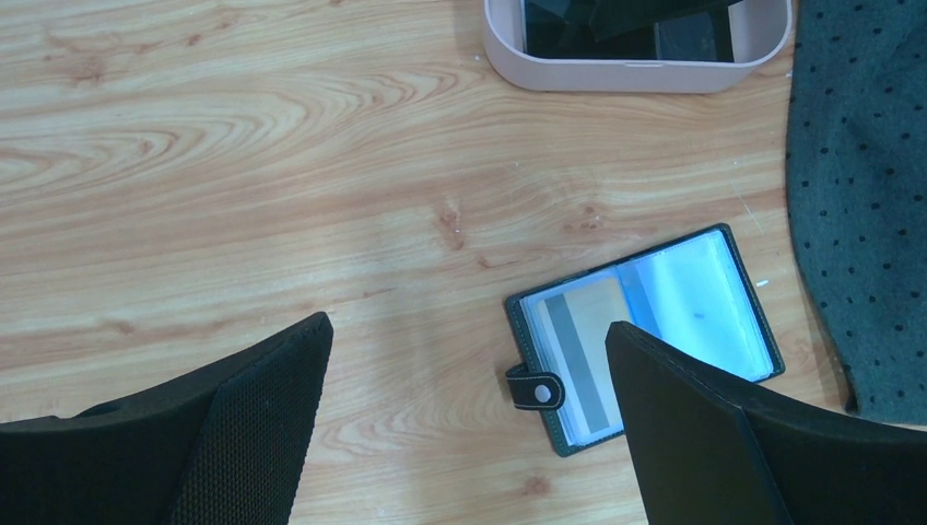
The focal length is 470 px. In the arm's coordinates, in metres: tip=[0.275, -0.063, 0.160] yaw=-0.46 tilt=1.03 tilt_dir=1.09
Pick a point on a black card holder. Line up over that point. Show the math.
Black card holder: at (532, 382)
Where the gripper would land: (461, 334)
Error right in the image ≈ 0.040 m
Error up in the image ≈ -0.026 m
Image right, in the arm's axes = (cos(yaw), sin(yaw)) = (cos(-0.46), sin(-0.46)) = (0.896, -0.444)
Image up, in the arm's axes = (-sin(yaw), cos(yaw)) = (0.444, 0.896)
Move = error right × image right + error up × image up = 0.040 × (0.896, -0.444) + (-0.026) × (0.444, 0.896) = (0.024, -0.041) m
Goal = tip + move = (0.275, -0.063) + (0.024, -0.041) = (0.299, -0.104) m
Distance to move = √(0.024² + (-0.041)²) = 0.048 m
Lined up before the move (within 0.02 m)? 0.048 ≥ 0.02, so no
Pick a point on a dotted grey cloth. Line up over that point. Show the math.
Dotted grey cloth: at (857, 115)
Where the gripper would land: (461, 334)
Error right in the image ≈ 0.263 m
Error up in the image ≈ 0.152 m
Image right, in the arm's axes = (cos(yaw), sin(yaw)) = (cos(-0.46), sin(-0.46)) = (0.896, -0.444)
Image up, in the arm's axes = (-sin(yaw), cos(yaw)) = (0.444, 0.896)
Move = error right × image right + error up × image up = 0.263 × (0.896, -0.444) + 0.152 × (0.444, 0.896) = (0.303, 0.019) m
Goal = tip + move = (0.275, -0.063) + (0.303, 0.019) = (0.578, -0.044) m
Distance to move = √(0.303² + 0.019²) = 0.304 m
Lined up before the move (within 0.02 m)? 0.304 ≥ 0.02, so no
